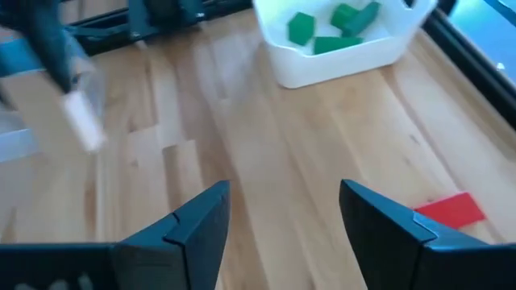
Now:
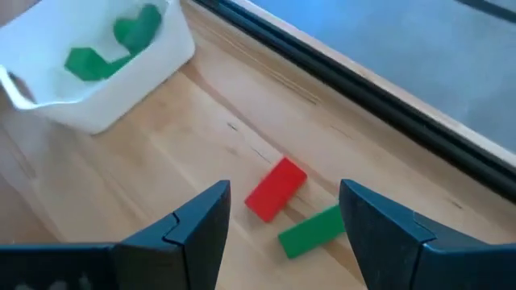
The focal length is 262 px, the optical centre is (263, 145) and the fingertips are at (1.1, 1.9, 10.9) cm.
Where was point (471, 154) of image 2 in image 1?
out of view
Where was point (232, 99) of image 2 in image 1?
[422, 116]
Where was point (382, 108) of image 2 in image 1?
out of view
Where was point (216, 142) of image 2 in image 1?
[394, 146]
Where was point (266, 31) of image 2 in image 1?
[491, 77]
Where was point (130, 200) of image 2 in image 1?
[299, 157]
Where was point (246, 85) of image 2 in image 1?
[440, 110]
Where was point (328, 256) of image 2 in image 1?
out of view
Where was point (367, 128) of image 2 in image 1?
out of view
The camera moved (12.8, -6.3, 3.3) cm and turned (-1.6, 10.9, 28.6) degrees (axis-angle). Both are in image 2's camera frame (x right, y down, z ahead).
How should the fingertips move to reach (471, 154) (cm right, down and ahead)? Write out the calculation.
In image 1: out of view, so can't triangulate
Estimated depth ~ 23.9 cm
Right of the camera ~ 19.2 cm
Down from the camera ~ 0.8 cm
Offset = (right, down, depth) - fingertips = (19.2, 0.8, 23.9) - (1.1, 1.9, 10.9) = (18.1, -1.1, 13.0) cm
Between the fingers? no
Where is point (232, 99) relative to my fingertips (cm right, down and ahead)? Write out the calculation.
In image 1: (422, 116)
Lens distortion: small
With the camera's turn undone = (422, 116) rotated by (1.6, -10.9, -28.6) degrees = (331, 56)
Shift in x = 331 - 232 = 99 px
Pixels from centre = 331 - 263 = 68 px
Depth = (focal length * move right - pixels from centre * move ahead) / shift = (262 * 12.8 - 68 * 3.3) / 99 = (3353.6 - 224.4) / 99 = 3129.2 / 99 = 31.6 cm
Right of the camera = (x - centre x) * depth / focal length = (232 - 263) * 31.6 / 262 = -3.7 cm
Down from the camera = (y - centre y) * depth / focal length = (99 - 145) * 31.6 / 262 = -5.5 cm
Offset = (right, down, depth) - fingertips = (-3.7, -5.5, 31.6) - (1.1, 1.9, 10.9) = (-4.8, -7.4, 20.7) cm
Between the fingers? no
